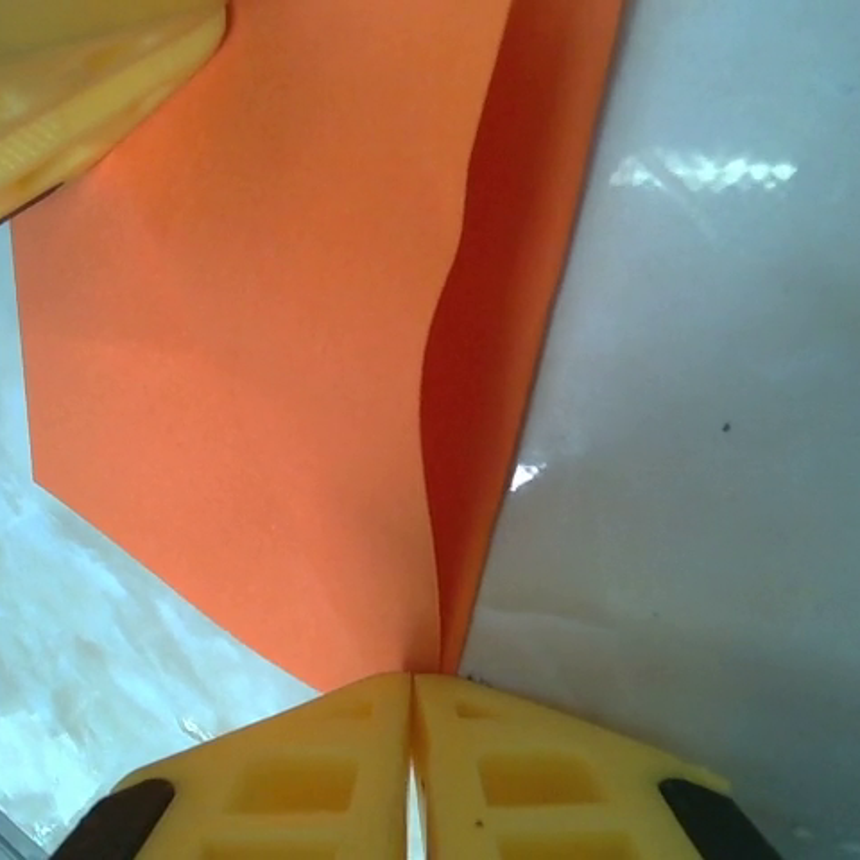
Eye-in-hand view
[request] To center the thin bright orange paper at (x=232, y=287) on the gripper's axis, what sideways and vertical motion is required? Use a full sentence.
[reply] To center the thin bright orange paper at (x=232, y=287) on the tool axis, the gripper moves 2.3 centimeters left and 5.1 centimeters up.
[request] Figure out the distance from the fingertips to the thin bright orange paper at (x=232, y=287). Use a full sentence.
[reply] The gap between the jaw tips and the thin bright orange paper at (x=232, y=287) is about 5.9 centimeters.
